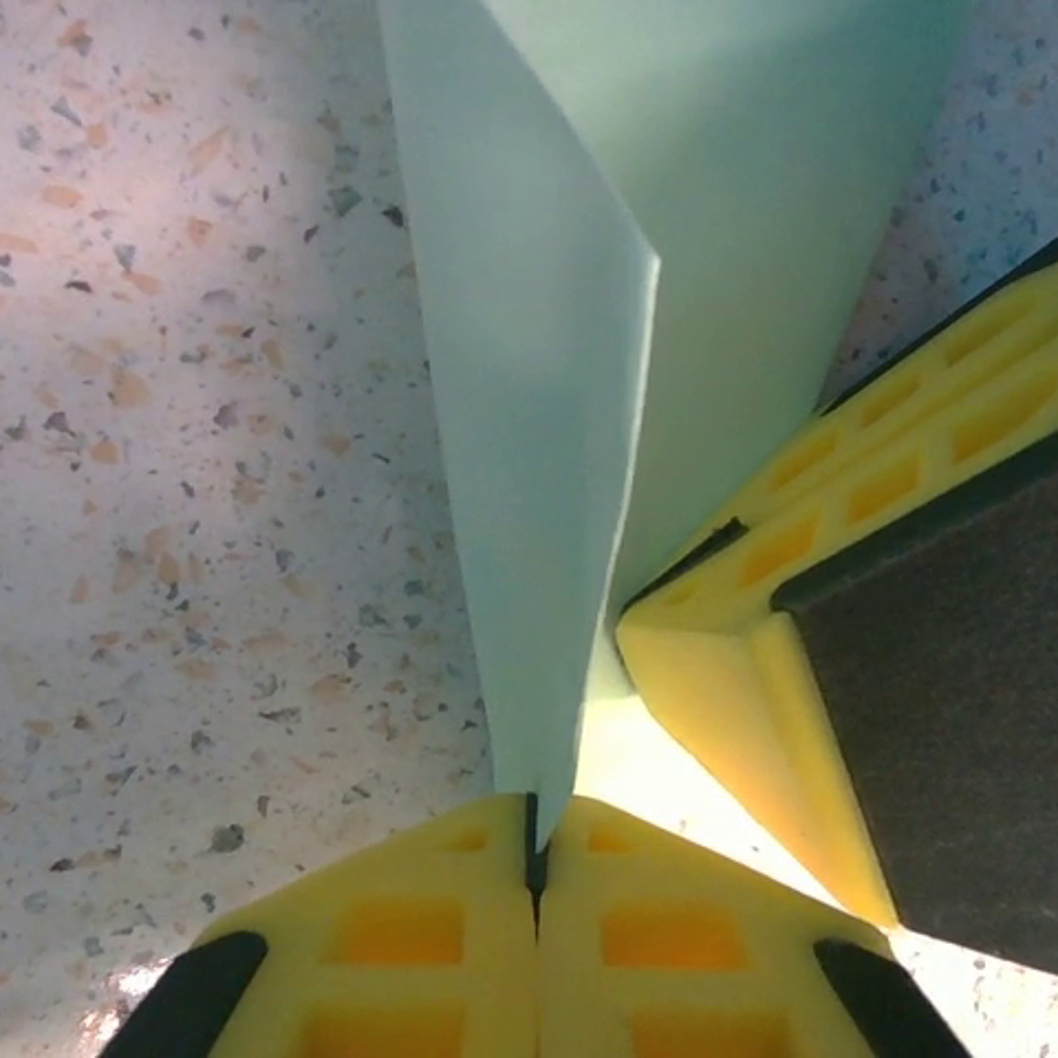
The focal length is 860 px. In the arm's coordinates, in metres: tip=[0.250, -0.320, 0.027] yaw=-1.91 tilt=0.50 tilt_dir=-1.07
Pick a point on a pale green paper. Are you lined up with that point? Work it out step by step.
Pale green paper: at (739, 133)
Spot straight below the gripper: (500, 794)
Offset right in the picture ~ 0.031 m
Offset up in the picture ~ 0.082 m
Picture right, in the arm's axes = (cos(yaw), sin(yaw)) = (cos(-1.91), sin(-1.91)) = (-0.333, -0.943)
Picture up, in the arm's axes = (-sin(yaw), cos(yaw)) = (0.943, -0.333)
Move = offset right * picture right + offset up * picture up = 0.031 * (-0.333, -0.943) + 0.082 * (0.943, -0.333) = (0.067, -0.057) m
Target = tip + move = (0.250, -0.320) + (0.067, -0.057) = (0.317, -0.377) m
Length of the move = sqrt(0.067**2 + (-0.057)**2) = 0.088 m
Lined up (within 0.02 m)? 0.088 >= 0.02, so no
